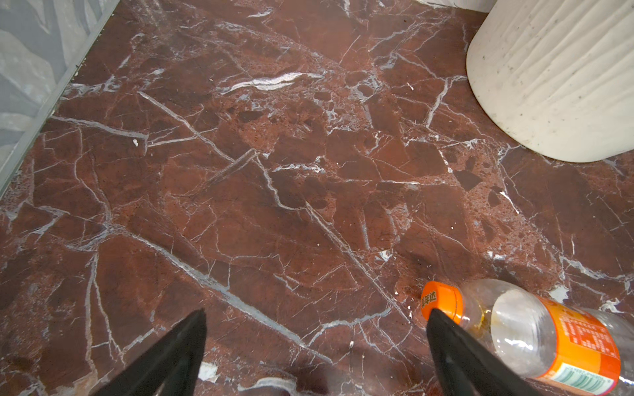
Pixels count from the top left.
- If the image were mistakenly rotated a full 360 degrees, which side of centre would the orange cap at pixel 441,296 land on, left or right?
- right
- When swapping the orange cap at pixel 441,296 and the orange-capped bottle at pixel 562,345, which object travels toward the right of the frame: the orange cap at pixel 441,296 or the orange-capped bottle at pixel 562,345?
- the orange cap
